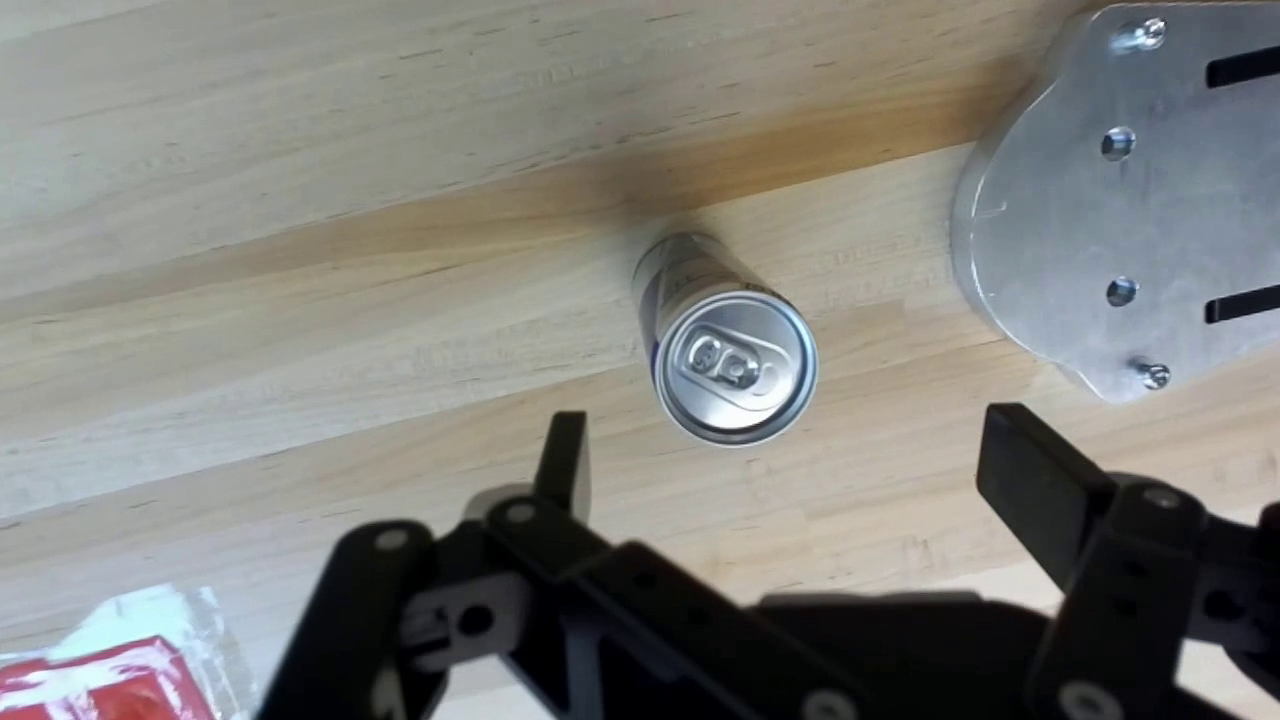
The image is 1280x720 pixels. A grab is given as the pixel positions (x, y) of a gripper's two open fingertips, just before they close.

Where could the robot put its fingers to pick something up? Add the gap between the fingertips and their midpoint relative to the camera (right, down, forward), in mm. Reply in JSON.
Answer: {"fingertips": [[629, 400], [812, 285]], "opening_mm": 74, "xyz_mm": [25, -6, 252]}

